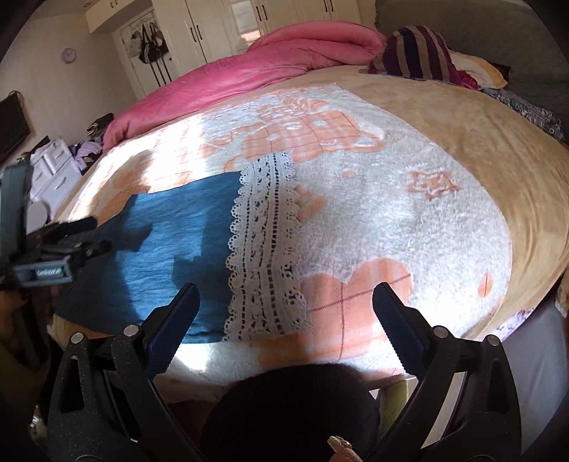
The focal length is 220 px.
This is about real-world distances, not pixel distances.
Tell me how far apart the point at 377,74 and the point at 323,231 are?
87.7 centimetres

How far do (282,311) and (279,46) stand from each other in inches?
48.62

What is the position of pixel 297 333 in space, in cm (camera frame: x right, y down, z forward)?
(1.0, 8.1, 15.3)

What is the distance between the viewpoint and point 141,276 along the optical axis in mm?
201

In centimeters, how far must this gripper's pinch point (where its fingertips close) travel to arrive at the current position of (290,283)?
3.3

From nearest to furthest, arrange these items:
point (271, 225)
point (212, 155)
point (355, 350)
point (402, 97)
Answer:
point (355, 350), point (271, 225), point (212, 155), point (402, 97)

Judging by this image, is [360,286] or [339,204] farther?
[339,204]

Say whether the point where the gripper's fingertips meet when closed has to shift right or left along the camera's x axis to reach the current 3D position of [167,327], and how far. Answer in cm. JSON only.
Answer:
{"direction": "left", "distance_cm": 4.7}

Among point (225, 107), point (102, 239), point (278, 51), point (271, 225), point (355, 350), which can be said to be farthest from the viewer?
point (278, 51)

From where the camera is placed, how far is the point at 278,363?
15.3 cm

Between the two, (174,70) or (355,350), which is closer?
(355,350)

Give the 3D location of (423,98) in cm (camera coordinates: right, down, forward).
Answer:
(36.5, -34.0, 41.8)

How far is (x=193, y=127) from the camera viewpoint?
1.827ft

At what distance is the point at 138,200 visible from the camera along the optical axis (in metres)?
0.311

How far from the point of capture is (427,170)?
22.0 cm

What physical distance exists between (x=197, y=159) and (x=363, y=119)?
317mm

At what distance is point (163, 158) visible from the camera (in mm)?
451

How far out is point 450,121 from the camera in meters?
0.313

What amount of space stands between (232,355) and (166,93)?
1.098 meters

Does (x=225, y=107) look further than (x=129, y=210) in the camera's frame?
Yes

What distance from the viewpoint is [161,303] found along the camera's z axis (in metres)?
0.175

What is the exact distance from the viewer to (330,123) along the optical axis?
350 mm

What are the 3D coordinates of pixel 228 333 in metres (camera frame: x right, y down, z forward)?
(-0.043, 0.080, 0.149)

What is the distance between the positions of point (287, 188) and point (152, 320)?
0.191 meters

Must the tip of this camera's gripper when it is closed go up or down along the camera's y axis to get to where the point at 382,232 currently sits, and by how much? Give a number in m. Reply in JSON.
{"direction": "up", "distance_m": 0.032}

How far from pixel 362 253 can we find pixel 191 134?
530 millimetres

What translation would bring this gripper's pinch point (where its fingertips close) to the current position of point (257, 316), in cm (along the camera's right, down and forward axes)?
(-2.1, 2.9, 2.1)
